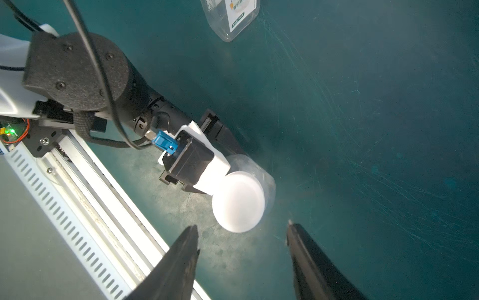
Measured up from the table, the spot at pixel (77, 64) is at 0.17 m.
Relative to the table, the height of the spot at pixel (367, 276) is 0.00 m.
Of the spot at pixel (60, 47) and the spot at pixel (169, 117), the spot at pixel (169, 117) is lower.
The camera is 0.30 m above the table.
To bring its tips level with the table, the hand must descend 0.20 m.
